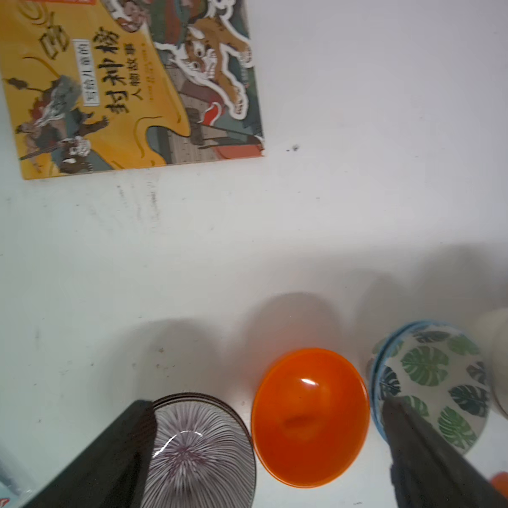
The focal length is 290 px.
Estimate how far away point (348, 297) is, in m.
0.325
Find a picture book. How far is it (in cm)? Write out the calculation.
Location: (133, 87)
Endpoints: (3, 90), (255, 65)
Size in the image = sqrt((255 - 3)^2 + (90 - 65)^2) = 253 px
Physical size: about 23.3 cm
Depth = focal length * physical size / size in the image = 290 * 23.3 / 253 = 26.7 cm
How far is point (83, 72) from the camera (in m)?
0.268
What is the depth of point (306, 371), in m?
0.283
